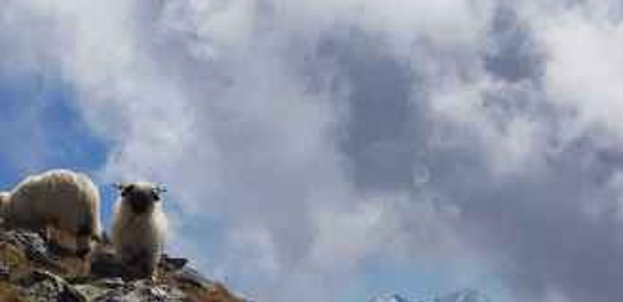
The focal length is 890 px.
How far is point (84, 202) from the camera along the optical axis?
26.1 m

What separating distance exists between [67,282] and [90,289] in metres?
1.22

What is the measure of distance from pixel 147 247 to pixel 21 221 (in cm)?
500

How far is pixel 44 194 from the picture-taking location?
26504 mm

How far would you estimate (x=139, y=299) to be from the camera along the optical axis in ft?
55.9

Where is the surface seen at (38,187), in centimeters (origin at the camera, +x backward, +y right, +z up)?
(-2673, -832, -109)

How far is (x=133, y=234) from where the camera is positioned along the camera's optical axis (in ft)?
79.0

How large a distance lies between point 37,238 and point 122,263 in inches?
103

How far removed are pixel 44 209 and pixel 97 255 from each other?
312cm

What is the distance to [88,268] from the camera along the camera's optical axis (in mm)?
23795

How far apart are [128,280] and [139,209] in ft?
7.09

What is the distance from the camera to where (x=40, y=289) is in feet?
56.7

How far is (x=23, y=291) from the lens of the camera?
17.1 meters

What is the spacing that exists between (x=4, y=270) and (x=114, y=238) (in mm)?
5855

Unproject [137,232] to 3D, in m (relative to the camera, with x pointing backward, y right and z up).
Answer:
(-24.07, -4.74, -2.23)

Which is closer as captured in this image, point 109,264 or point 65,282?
point 65,282

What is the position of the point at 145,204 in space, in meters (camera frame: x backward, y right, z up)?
(-24.27, -4.56, -1.46)

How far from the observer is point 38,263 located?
71.0 ft

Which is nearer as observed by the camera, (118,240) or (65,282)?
(65,282)

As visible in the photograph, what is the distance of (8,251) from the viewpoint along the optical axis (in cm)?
2131
